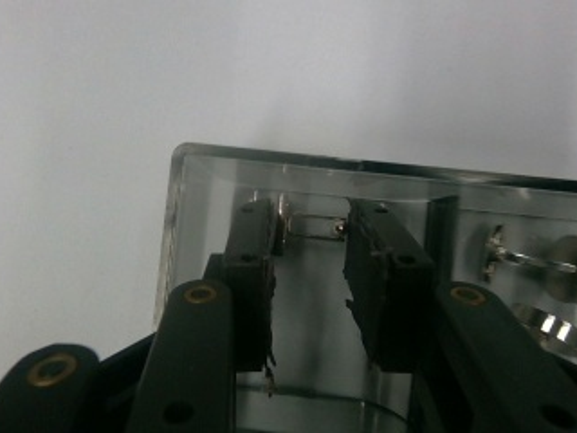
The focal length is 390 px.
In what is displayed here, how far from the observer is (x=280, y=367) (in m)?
0.115

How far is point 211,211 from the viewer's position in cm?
11.6

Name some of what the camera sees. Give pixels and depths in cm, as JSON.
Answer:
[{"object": "small pin", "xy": [309, 228], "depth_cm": 11.6}]

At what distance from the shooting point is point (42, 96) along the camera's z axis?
11.9cm

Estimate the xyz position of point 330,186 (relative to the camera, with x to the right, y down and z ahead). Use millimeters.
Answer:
(9, -7, 88)

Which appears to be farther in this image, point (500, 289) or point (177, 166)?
point (500, 289)

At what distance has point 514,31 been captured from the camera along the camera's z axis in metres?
0.119

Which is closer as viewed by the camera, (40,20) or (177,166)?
(177,166)

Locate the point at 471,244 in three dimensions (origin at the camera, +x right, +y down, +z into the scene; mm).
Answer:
(53, 8, 115)

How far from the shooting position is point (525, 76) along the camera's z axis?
119 mm

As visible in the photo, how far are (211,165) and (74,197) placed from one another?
0.200 ft

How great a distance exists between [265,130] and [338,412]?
0.280 feet

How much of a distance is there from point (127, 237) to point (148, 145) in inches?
1.14

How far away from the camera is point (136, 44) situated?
4.70 inches

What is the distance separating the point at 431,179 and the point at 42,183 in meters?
0.112

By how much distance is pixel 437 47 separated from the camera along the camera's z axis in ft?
0.391

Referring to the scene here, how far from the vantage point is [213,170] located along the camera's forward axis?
9.3 centimetres
